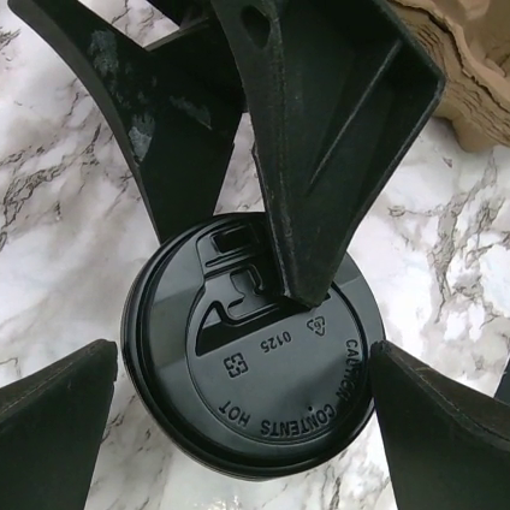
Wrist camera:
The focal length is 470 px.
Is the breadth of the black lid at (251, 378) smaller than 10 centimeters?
Yes.
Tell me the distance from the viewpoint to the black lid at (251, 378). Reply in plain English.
The black lid at (251, 378) sits about 14.6 centimeters away.
